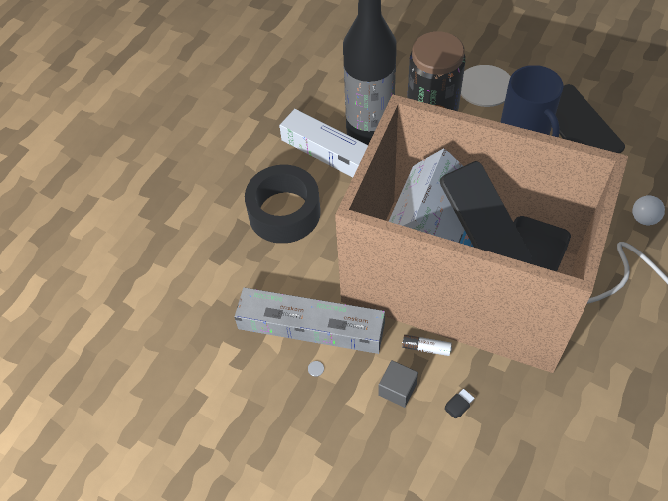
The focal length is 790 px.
<question>Is point x=565, y=112 out past 2.1 m from the camera?</question>
<answer>no</answer>
<question>Is the box seen at x=310, y=320 out past 0.7 m from the camera?</question>
<answer>yes</answer>
<question>Is the mug seen at x=534, y=90 out past 3 m from the camera?</question>
<answer>no</answer>
<question>Is point x=571, y=254 out past 0.7 m from the camera?</question>
<answer>yes</answer>
<question>Is the ball seen at x=648, y=210 out past 2 m from the camera?</question>
<answer>no</answer>
